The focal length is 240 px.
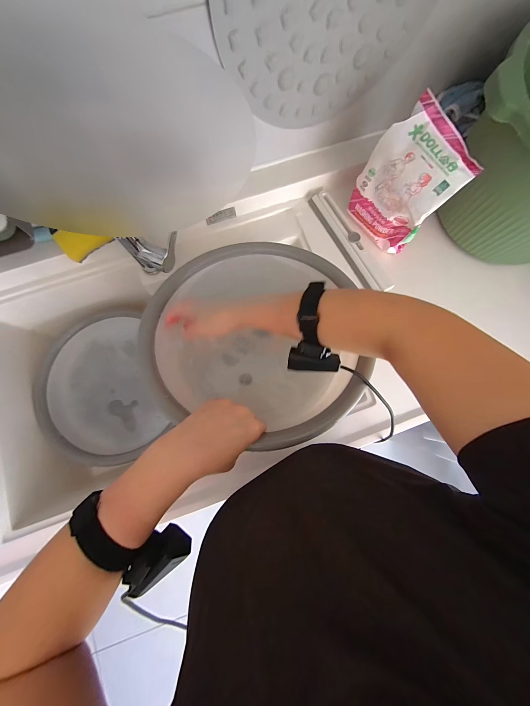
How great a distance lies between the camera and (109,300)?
694 mm

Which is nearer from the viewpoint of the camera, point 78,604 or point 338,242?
point 78,604

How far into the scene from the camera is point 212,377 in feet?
1.530

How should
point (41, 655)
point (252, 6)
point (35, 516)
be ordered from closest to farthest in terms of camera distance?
point (41, 655) < point (252, 6) < point (35, 516)

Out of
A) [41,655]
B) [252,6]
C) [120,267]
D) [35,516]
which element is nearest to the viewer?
[41,655]

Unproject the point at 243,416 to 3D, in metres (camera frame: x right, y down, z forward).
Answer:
(-0.026, 0.076, 0.292)

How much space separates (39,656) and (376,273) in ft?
2.199

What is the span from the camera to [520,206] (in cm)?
41.6

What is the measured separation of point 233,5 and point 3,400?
0.790 m

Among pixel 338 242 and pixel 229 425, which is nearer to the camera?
pixel 229 425

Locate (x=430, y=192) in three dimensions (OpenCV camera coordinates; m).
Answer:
(0.285, -0.277, 0.421)

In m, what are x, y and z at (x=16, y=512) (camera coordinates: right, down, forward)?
(-0.500, 0.321, 0.491)

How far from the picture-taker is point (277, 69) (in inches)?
15.34

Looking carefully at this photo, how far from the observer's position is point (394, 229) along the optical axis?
51.0cm

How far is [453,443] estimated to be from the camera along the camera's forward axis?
202 mm

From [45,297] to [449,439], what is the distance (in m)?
0.831

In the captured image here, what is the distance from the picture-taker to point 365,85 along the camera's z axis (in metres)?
0.458

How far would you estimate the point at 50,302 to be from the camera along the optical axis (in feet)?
2.002

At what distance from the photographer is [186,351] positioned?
1.470ft

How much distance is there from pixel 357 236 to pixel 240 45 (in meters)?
0.360

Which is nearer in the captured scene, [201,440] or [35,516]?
[201,440]

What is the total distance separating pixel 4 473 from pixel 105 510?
0.484 metres

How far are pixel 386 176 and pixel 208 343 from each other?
45.9 centimetres
